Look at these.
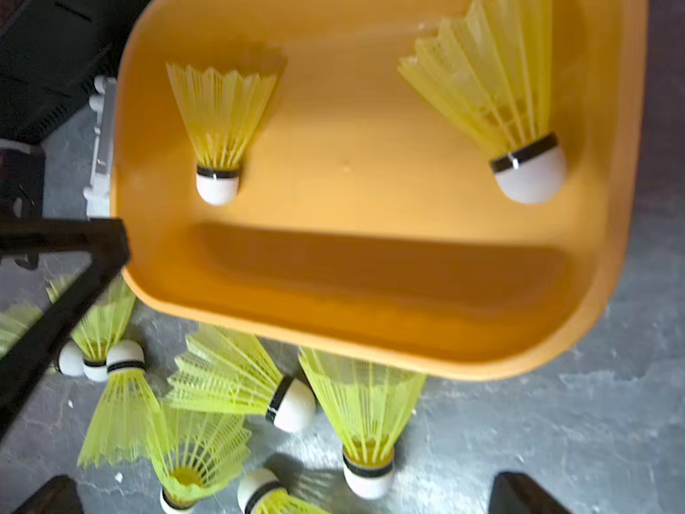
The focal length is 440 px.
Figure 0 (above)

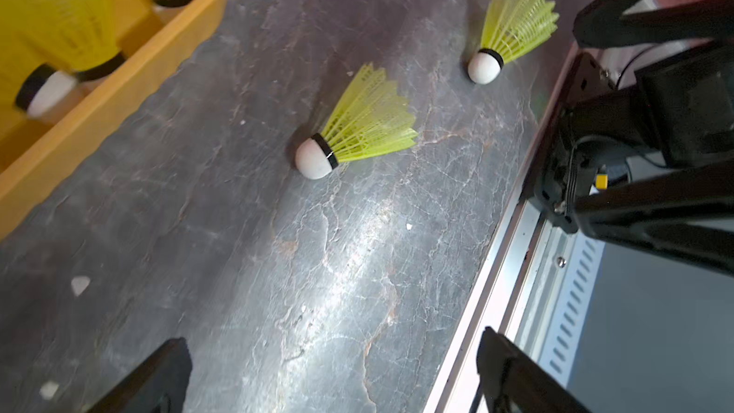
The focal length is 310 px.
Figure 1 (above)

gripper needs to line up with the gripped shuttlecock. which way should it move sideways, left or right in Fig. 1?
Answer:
right
